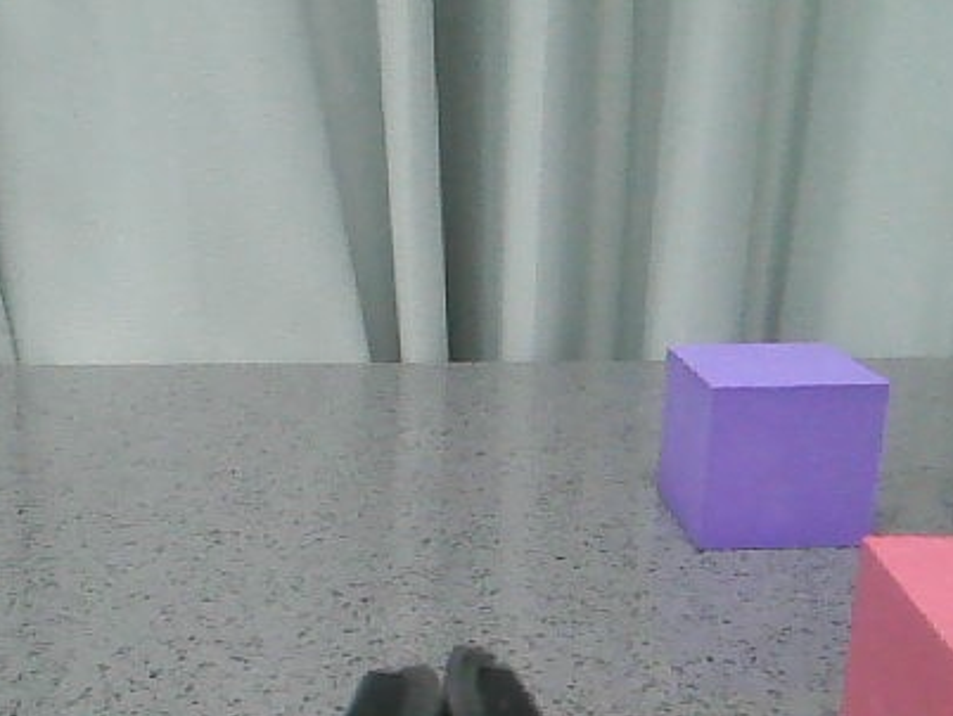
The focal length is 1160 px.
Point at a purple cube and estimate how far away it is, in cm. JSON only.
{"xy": [774, 423], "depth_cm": 39.1}
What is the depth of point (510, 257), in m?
0.66
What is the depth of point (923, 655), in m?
0.23
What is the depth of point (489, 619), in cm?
35.8
